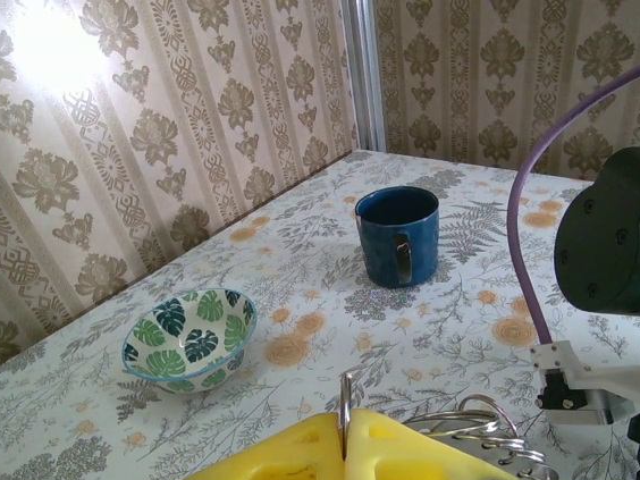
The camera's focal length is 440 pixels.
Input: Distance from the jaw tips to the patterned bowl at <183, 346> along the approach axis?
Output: It's 30.0 cm.
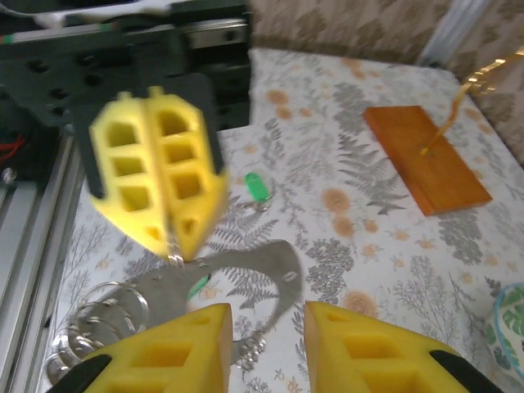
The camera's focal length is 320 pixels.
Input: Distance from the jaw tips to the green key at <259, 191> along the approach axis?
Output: It's 31.2 cm.
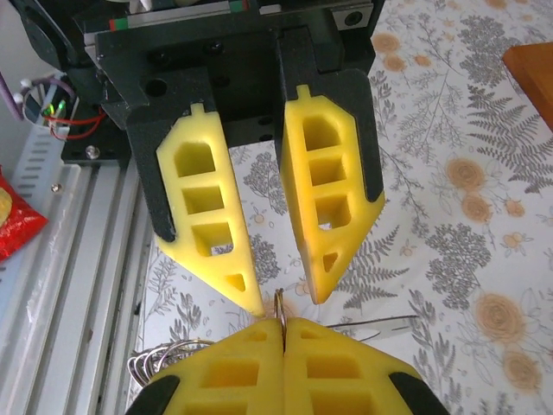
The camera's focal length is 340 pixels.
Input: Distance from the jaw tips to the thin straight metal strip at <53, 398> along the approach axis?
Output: It's 10.4 cm.
